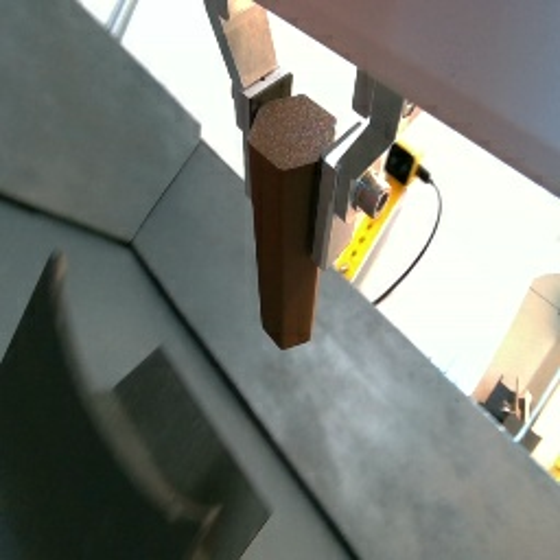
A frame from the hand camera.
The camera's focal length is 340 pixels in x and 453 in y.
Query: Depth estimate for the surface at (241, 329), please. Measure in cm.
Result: 40.3cm.
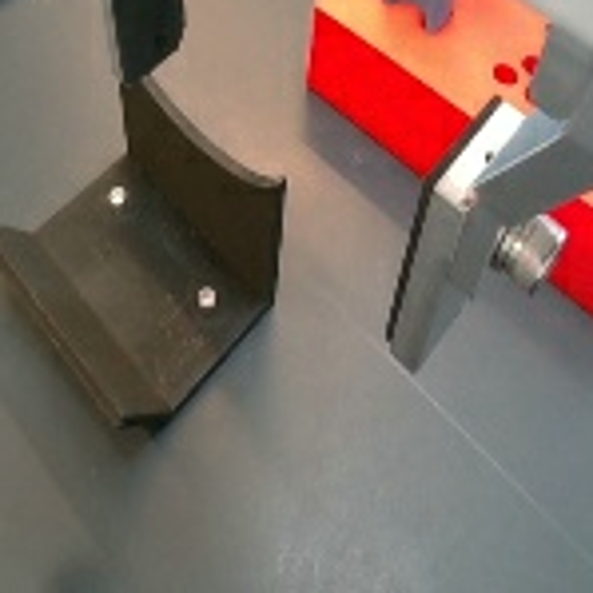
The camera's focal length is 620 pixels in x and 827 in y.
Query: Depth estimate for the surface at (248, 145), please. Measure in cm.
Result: 39.7cm.
